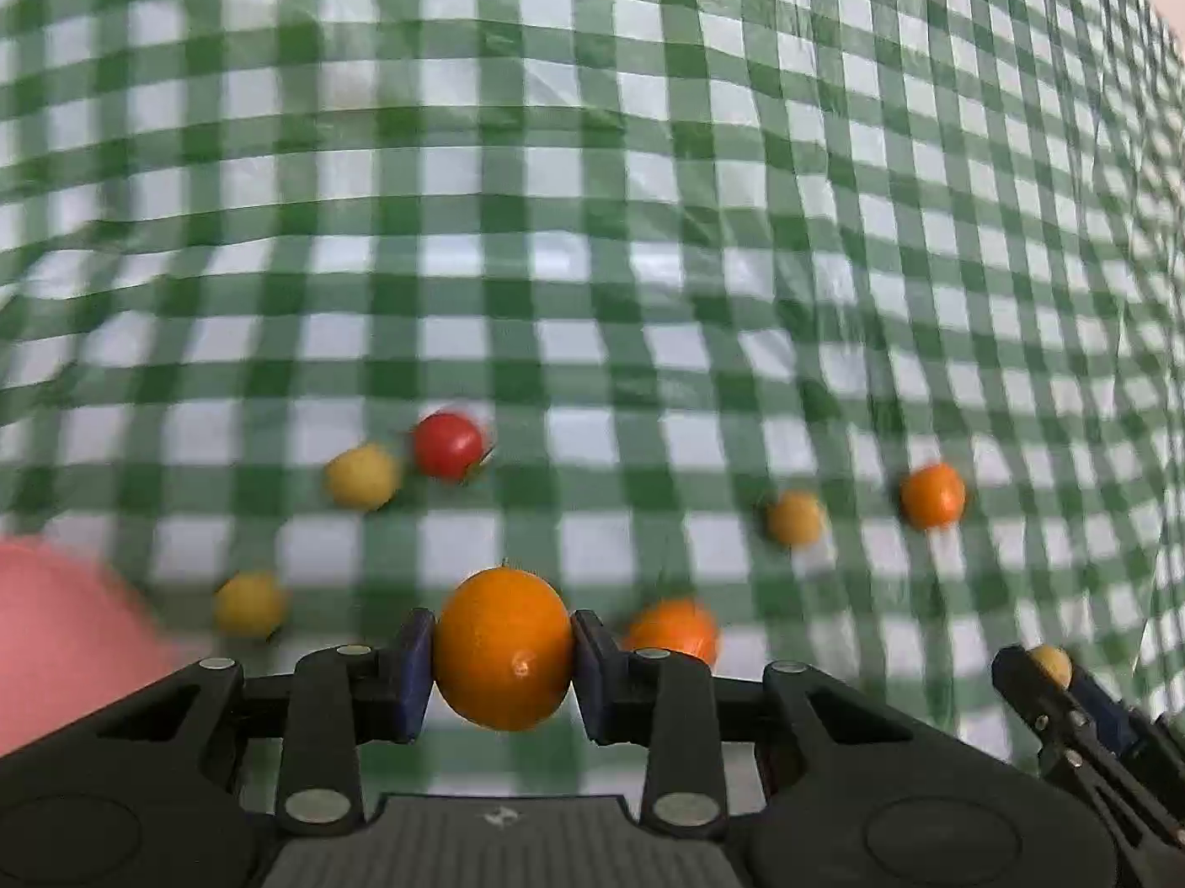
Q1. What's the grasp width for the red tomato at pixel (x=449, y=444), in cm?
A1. 3.2 centimeters

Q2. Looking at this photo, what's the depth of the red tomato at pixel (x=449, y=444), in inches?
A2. 10.6 inches

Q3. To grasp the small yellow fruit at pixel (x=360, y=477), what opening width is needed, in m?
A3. 0.033 meters

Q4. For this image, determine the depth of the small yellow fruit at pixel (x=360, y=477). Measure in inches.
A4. 10.3 inches

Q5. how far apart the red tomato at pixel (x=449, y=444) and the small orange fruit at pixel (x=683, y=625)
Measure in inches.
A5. 4.9 inches

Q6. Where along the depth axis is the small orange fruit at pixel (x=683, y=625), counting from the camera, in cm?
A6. 23.0 centimeters

